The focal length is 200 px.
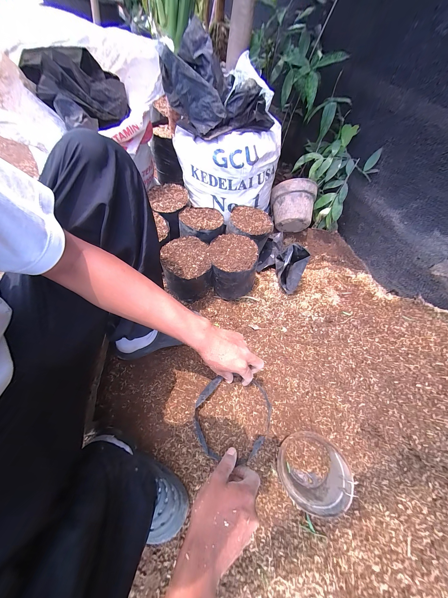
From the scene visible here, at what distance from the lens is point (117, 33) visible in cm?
48.8

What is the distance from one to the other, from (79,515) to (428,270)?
97.1 cm

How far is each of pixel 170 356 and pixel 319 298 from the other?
1.647 ft

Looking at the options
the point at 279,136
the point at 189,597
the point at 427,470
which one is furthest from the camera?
the point at 279,136

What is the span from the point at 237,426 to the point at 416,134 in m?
0.967

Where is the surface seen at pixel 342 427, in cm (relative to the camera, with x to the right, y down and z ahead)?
(29.0, 31.3, 48.6)

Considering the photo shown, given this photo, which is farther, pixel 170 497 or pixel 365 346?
pixel 365 346

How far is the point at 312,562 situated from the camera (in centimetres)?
38.6

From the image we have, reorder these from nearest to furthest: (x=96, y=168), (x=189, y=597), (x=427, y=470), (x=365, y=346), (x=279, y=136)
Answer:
(x=189, y=597) → (x=96, y=168) → (x=427, y=470) → (x=365, y=346) → (x=279, y=136)

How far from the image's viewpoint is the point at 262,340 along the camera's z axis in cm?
60.2

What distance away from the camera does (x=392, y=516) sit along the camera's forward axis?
40.0 cm

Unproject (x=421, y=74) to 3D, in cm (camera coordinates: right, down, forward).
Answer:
(56.6, -64.4, 57.3)

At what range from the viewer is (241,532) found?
26.4 cm

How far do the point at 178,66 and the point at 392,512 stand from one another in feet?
3.683

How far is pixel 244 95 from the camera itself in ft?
1.847

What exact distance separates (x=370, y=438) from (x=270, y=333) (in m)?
0.334

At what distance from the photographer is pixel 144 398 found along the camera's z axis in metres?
0.539

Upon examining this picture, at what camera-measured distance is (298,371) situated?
0.544 metres

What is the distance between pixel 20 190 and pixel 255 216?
0.613 metres

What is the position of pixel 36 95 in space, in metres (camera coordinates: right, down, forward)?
(-0.515, -0.559, 0.548)

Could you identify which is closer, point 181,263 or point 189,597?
point 189,597

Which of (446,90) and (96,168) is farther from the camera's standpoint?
(446,90)

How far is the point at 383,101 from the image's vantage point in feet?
2.235
